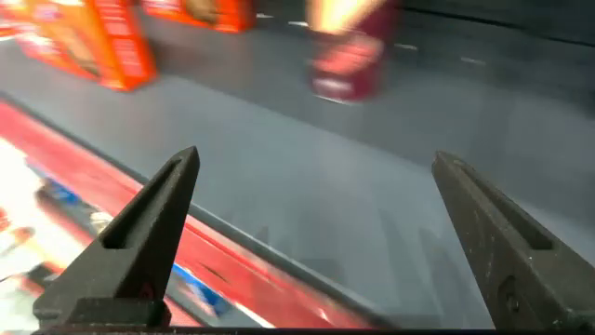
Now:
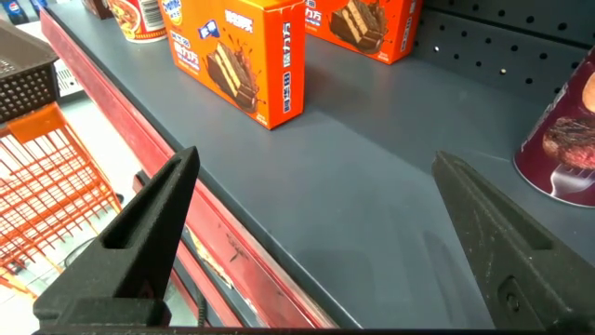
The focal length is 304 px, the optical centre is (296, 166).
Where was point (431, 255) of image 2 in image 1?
[246, 151]
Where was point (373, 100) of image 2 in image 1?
[216, 60]
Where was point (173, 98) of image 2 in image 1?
[31, 82]
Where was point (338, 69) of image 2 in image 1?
[191, 42]
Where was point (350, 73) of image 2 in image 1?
[200, 44]
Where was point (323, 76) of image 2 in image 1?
[177, 48]
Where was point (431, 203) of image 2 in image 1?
[251, 120]
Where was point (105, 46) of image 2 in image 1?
out of view
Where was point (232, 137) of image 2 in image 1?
[90, 103]
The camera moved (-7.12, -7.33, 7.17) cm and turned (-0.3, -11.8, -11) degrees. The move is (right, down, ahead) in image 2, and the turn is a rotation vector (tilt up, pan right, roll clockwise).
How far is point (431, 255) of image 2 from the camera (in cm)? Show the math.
Match in image 1: (246, 151)
Lens distortion: small
Without the rotation = (246, 151) rotated by (0.3, 11.8, 11) degrees = (313, 146)
Parallax in x = 313 - 431 = -118 px
Pixels from centre = 313 - 296 = 17 px
Depth = (focal length · move right - pixels from centre · move ahead) / parallax = (304 · (-7.12) - 17 · 7.17) / (-118) = (-2164.48 - 121.89) / (-118) = -2286.37 / (-118) = 19.4 cm
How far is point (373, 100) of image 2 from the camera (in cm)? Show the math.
Match in image 1: (216, 60)
Lens distortion: small
Without the rotation = (216, 60) rotated by (0.3, 11.8, 11) degrees = (301, 54)
Parallax in x = 301 - 373 = -72 px
Pixels from centre = 301 - 296 = 5 px
Depth = (focal length · move right - pixels from centre · move ahead) / parallax = (304 · (-7.12) - 5 · 7.17) / (-72) = (-2164.48 - 35.85) / (-72) = -2200.33 / (-72) = 30.6 cm
